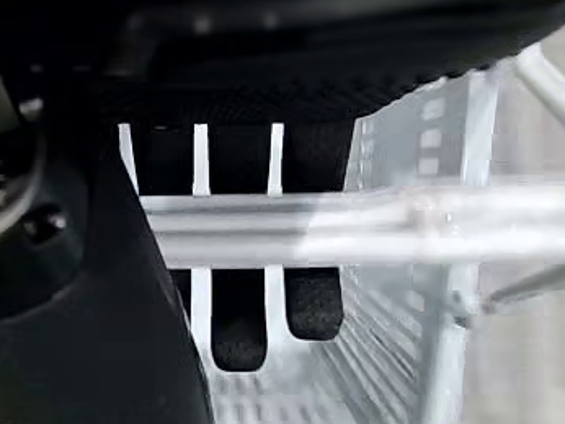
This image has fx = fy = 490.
depth check: the point at 185,247 beyond the point at 80,393?
yes
Is the camera closer to the point at 120,238 than to the point at 337,256?
yes
Which is the far one, the point at 30,271 or the point at 343,232?
point at 343,232
Estimate how far from the lens the point at 340,203 is. In metres, please. Just the number.
0.107
How far apart are the point at 340,203 and the point at 337,256 in real space, point to point in metres? Just the number.
0.011
